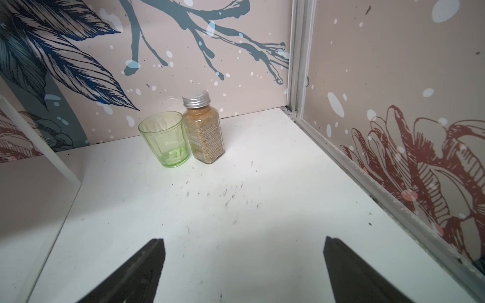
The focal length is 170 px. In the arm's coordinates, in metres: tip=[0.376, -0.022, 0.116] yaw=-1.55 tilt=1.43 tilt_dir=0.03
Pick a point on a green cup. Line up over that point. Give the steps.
Green cup: pixel (169, 131)
Going straight down, the gripper lands: below the picture
Gap right in the picture ≈ -0.124 m
Gap up in the picture ≈ 0.196 m
Picture right, in the arm's axes = (cos(yaw), sin(yaw)) = (cos(-1.55), sin(-1.55)) = (0.021, -1.000)
Picture up, in the arm's axes = (-sin(yaw), cos(yaw)) = (1.000, 0.021)
Move = gap right × picture right + gap up × picture up = -0.124 × (0.021, -1.000) + 0.196 × (1.000, 0.021) = (0.193, 0.128) m
Goal = tip + move = (0.376, -0.022) + (0.193, 0.128) = (0.569, 0.106) m
Length of the move = √(0.193² + 0.128²) = 0.232 m
Lined up already (within 0.02 m)? 0.232 ≥ 0.02, so no
